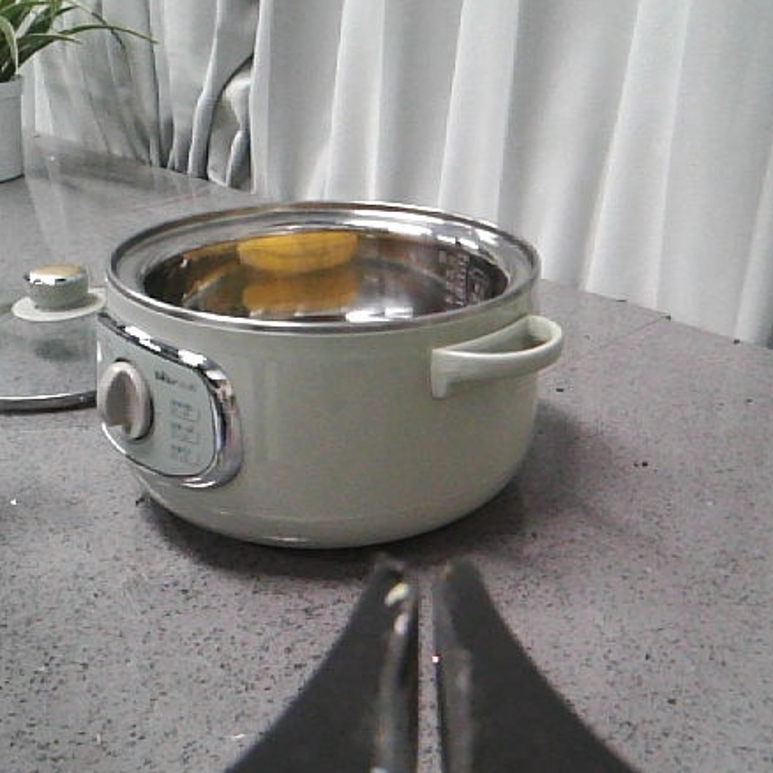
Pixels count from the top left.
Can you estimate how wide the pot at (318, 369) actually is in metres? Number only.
0.215

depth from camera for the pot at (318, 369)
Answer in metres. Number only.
0.388

